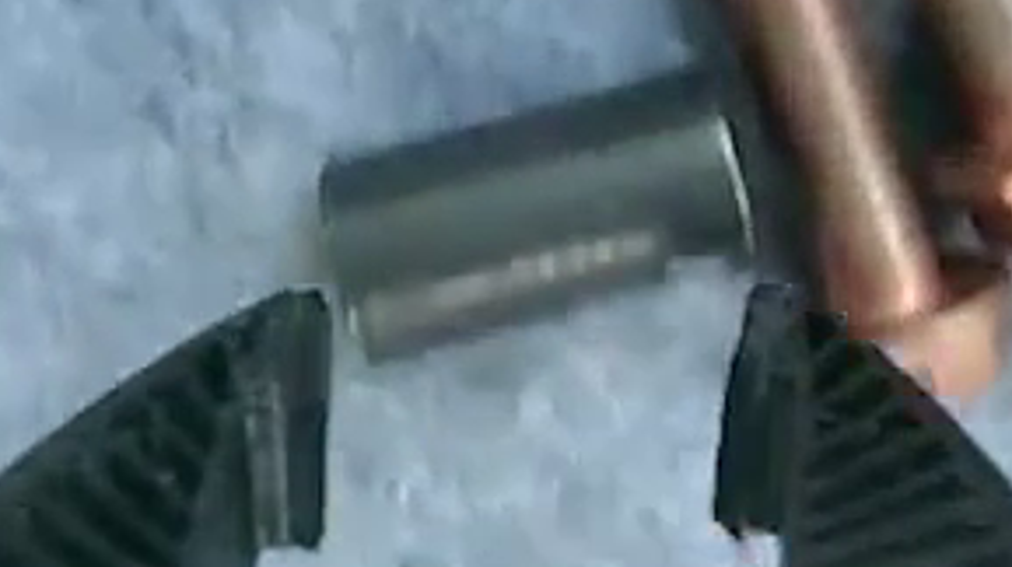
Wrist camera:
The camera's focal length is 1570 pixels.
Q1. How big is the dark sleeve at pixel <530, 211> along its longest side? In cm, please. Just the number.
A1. 4

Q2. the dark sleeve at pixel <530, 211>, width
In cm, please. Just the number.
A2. 2

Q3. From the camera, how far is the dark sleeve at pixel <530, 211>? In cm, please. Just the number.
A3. 14

